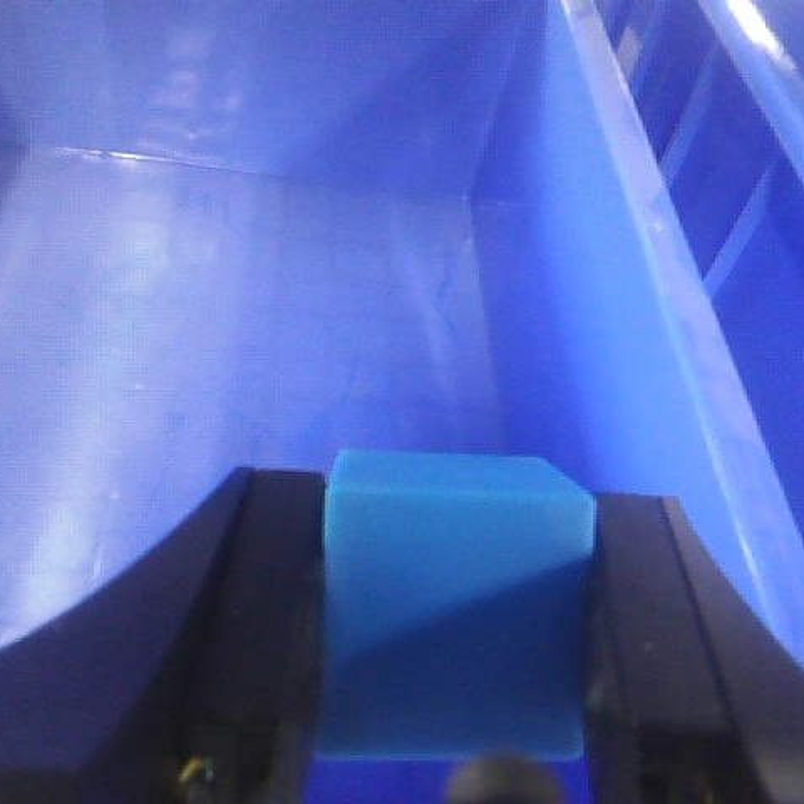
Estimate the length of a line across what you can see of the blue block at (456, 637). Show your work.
Real span: about 3.6 cm
Edges: (453, 755), (461, 456)
Span in pixels = sqrt((461 - 453)^2 + (755 - 456)^2) = 299 px
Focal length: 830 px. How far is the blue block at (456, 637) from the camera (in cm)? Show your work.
Distance from the camera = focal length * real span / span in pixels = 830 * 3.6 / 299 = 10.0 cm
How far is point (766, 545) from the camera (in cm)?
21.5
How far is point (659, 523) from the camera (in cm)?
10.0
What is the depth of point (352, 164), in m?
0.530
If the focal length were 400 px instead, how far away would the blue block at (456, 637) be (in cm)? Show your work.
Distance from the camera = focal length * real span / span in pixels = 400 * 3.6 / 299 = 4.8 cm
